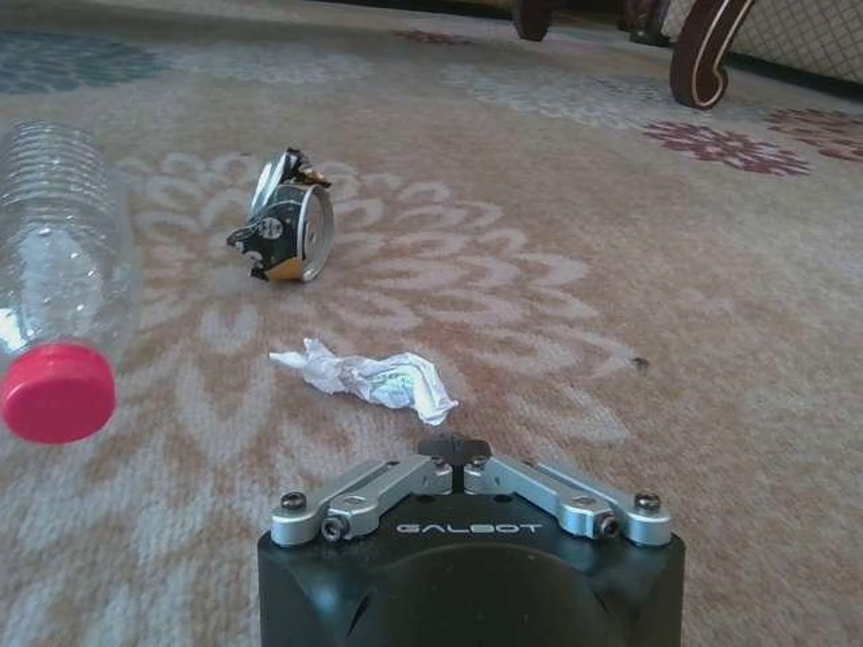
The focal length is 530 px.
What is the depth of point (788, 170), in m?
0.631
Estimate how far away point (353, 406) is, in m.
0.229
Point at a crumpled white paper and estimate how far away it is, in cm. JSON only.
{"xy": [367, 379], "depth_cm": 23.2}
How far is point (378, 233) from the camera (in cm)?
36.7
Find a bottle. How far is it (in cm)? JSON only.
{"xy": [62, 270], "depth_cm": 20.0}
